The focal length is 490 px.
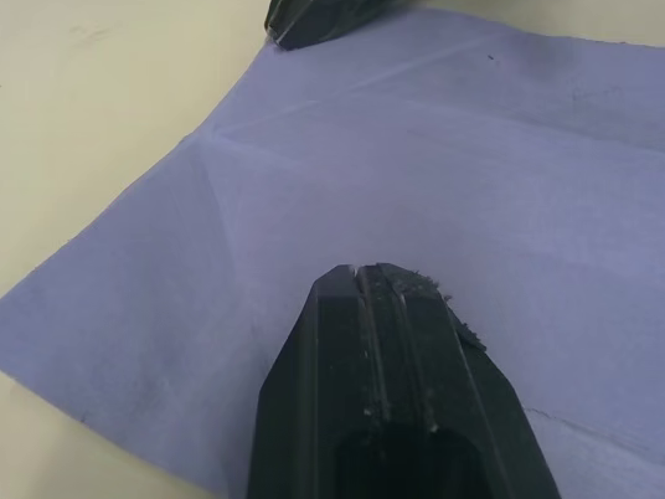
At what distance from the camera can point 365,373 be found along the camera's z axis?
61 mm

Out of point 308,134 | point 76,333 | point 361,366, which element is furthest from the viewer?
point 308,134

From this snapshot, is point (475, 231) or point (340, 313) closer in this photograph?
point (340, 313)

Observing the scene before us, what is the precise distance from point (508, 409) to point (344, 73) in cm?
9.6

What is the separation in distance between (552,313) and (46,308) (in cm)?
9.4

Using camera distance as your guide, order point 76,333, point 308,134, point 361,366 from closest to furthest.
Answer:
point 361,366 < point 76,333 < point 308,134

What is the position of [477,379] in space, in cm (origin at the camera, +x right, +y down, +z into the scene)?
(1.9, 1.7, 6.4)

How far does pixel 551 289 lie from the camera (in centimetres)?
9.6

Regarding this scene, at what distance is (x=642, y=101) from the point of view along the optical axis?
4.78 inches

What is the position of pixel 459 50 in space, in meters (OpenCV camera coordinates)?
(0.035, -0.055, 0.134)

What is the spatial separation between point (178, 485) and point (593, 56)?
14.1cm

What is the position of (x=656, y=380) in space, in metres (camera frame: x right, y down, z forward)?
(0.056, 0.022, 0.084)

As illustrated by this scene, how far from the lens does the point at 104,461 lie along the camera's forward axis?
3.14 inches

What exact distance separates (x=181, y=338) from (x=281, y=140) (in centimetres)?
5.2

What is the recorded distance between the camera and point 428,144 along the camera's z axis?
118mm

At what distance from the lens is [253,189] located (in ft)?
0.360

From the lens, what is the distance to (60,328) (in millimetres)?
86

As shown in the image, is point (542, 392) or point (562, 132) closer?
point (542, 392)

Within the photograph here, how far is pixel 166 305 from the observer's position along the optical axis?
0.092m

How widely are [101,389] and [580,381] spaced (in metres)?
0.082

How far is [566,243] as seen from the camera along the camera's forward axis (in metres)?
0.101
